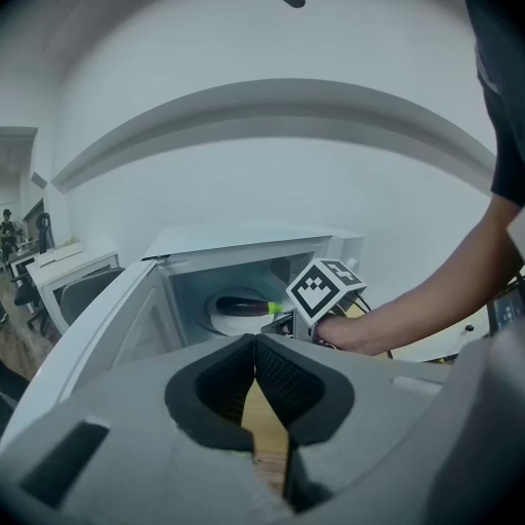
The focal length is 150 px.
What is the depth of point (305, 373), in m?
0.061
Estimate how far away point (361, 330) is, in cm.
15.9
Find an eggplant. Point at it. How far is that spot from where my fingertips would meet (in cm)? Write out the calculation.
Where the fingertips would meet: pixel (265, 332), depth ≈ 11.0 cm
Eggplant: pixel (240, 305), depth ≈ 38.2 cm
Forward = object depth − fingertip depth = 38.2 − 11.0 = 27.2 cm
Right of the fingertips ≈ -4.4 cm
Down from the fingertips ≈ 5.9 cm
Straight-line distance = √(forward² + right² + down²) = √(27.2² + (-4.4)² + 5.9²) = 28.2 cm
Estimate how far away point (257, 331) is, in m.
0.340
